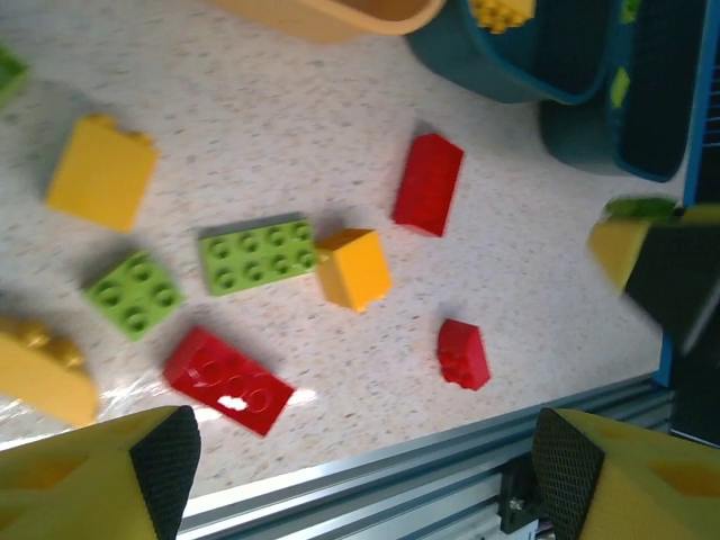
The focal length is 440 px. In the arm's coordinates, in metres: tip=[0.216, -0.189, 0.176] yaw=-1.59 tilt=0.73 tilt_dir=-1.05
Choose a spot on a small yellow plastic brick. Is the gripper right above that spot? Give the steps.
Small yellow plastic brick: at (104, 173)
Going straight down, the gripper lands at: (181, 311)
Gap right in the image ≈ -0.030 m
Gap up in the image ≈ 0.061 m
Image right, in the arm's axes = (cos(yaw), sin(yaw)) = (cos(-1.59), sin(-1.59)) = (-0.019, -1.000)
Image up, in the arm's axes = (-sin(yaw), cos(yaw)) = (1.000, -0.019)
Move = gap right * image right + gap up * image up = -0.030 * (-0.019, -1.000) + 0.061 * (1.000, -0.019) = (0.062, 0.029) m
Goal = tip + move = (0.216, -0.189) + (0.062, 0.029) = (0.278, -0.160) m
Length of the move = sqrt(0.062^2 + 0.029^2) = 0.068 m
Lined up (within 0.02 m)? 0.068 >= 0.02, so no
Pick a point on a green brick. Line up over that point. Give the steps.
Green brick: at (136, 295)
Going straight down, the gripper lands at: (181, 311)
Gap right in the image ≈ -0.018 m
Gap up in the image ≈ 0.009 m
Image right, in the arm's axes = (cos(yaw), sin(yaw)) = (cos(-1.59), sin(-1.59)) = (-0.019, -1.000)
Image up, in the arm's axes = (-sin(yaw), cos(yaw)) = (1.000, -0.019)
Move = gap right * image right + gap up * image up = -0.018 * (-0.019, -1.000) + 0.009 * (1.000, -0.019) = (0.009, 0.018) m
Goal = tip + move = (0.216, -0.189) + (0.009, 0.018) = (0.225, -0.171) m
Length of the move = sqrt(0.009^2 + 0.018^2) = 0.02012 m
Lined up to begin with (within 0.02 m)? 0.02012 >= 0.02, so no
